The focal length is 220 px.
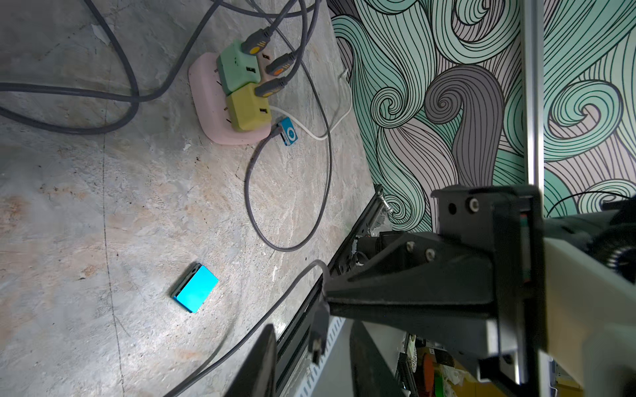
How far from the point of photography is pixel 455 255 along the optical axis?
11.8 cm

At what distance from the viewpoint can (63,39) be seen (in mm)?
185

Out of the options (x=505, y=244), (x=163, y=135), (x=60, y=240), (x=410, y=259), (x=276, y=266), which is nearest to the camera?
(x=505, y=244)

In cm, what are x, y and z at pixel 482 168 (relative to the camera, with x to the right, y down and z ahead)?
(48.2, -9.3, 63.5)

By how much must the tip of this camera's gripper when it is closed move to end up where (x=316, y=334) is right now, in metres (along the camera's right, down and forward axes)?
(0.001, 0.006, 0.006)

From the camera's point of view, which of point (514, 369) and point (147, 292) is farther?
point (147, 292)

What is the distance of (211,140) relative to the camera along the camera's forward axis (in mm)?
283

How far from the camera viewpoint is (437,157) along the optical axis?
0.679 meters

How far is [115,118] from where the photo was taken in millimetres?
208

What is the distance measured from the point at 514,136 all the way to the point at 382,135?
0.335 m

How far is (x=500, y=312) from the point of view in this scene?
10.3 centimetres

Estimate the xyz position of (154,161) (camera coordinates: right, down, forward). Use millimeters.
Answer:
(-164, -40, 230)

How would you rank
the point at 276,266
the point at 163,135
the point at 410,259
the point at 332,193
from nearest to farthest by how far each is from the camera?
the point at 410,259 → the point at 163,135 → the point at 276,266 → the point at 332,193

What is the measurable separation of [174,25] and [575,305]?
397 millimetres

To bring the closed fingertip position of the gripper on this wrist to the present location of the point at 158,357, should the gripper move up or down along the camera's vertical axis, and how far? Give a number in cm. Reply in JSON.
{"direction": "down", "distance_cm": 9.0}

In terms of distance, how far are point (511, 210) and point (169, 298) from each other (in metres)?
0.285

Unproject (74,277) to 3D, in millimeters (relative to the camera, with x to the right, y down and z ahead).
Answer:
(-191, 55, 177)

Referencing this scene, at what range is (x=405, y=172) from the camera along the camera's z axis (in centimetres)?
74.2

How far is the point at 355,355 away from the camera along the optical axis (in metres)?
0.081

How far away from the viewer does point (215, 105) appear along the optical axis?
26.2 cm

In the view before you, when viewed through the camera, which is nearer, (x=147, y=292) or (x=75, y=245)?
(x=75, y=245)

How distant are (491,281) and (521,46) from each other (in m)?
0.665

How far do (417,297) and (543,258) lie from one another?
6.1 cm

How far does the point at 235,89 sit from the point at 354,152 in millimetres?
429

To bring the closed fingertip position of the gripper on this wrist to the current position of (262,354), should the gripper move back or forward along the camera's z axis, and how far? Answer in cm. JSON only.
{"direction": "back", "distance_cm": 2.1}

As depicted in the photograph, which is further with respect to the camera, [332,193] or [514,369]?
[332,193]

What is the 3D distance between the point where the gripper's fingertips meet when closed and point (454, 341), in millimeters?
72
